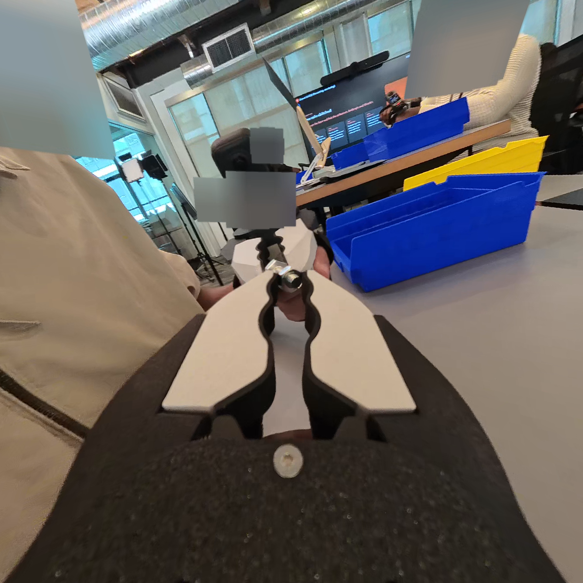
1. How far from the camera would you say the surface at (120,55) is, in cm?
About 263.3 centimeters.
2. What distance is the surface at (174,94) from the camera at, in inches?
About 155.0 inches.
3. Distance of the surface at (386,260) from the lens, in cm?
About 38.5 centimeters.
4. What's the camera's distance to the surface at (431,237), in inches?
About 14.6 inches.
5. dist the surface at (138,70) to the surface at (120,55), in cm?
About 132.1 centimeters.
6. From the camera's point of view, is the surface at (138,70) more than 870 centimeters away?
No.
